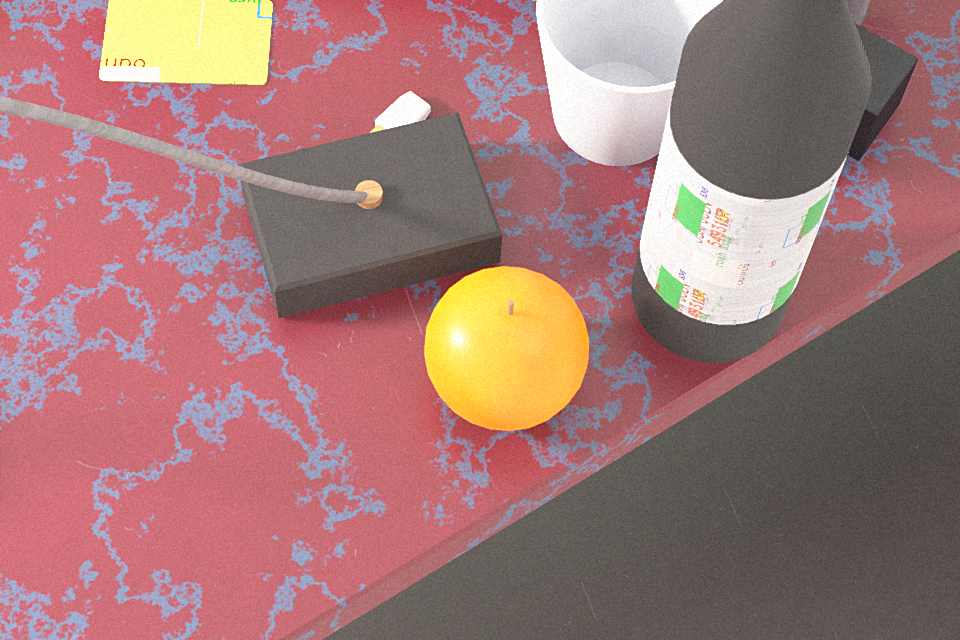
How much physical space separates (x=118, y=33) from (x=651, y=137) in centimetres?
28.4

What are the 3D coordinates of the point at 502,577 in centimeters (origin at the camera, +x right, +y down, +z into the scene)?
(2.2, 25.5, 179.1)

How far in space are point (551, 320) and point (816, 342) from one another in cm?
117.0

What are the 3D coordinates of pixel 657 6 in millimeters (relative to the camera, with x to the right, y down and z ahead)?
(89, -156, 903)

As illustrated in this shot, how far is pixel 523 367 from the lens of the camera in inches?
31.17

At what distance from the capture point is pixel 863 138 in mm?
904

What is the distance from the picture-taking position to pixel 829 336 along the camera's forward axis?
1.927 meters

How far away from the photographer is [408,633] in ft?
5.781

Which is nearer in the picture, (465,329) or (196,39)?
(465,329)

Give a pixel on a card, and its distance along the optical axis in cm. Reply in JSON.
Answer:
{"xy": [187, 41], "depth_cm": 94.2}

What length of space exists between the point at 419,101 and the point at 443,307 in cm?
15.2

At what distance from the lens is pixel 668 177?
76.6cm

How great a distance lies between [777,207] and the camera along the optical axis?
0.739 metres

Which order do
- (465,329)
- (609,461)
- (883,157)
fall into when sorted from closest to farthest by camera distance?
(465,329) < (609,461) < (883,157)

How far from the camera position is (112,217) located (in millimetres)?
892

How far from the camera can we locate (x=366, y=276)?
33.75 inches

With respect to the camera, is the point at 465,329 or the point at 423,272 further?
the point at 423,272

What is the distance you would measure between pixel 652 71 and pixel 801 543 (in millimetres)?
978
